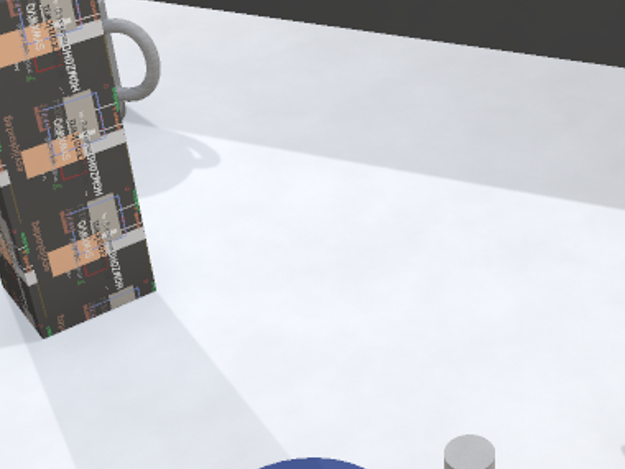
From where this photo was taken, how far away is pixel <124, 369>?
680mm
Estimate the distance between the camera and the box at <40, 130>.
644mm
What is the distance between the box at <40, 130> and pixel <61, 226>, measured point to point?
59mm
